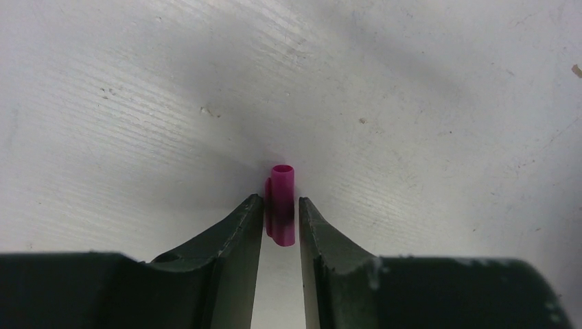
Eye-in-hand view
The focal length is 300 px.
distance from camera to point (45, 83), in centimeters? ~11.4 cm
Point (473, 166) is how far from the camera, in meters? ~0.169 m
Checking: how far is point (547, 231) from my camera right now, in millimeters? ~203 mm
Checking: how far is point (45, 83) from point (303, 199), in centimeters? ~11.4 cm
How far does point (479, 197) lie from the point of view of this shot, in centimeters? ~17.9 cm
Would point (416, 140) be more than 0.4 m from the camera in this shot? No
